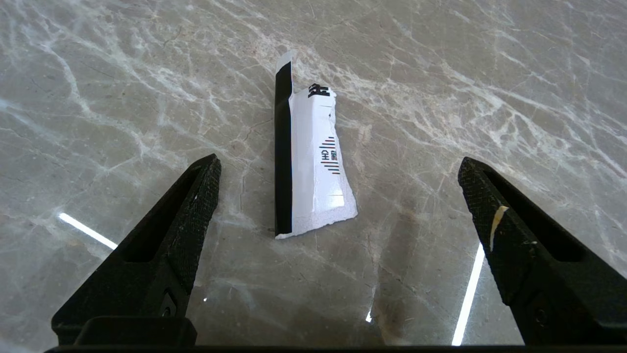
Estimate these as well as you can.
| camera range to the point at x=5, y=252 | 9.6 cm. |
| range to the point at x=80, y=60 | 12.5 cm. |
| the wrapper at x=308, y=157 z-depth | 11.6 cm. |
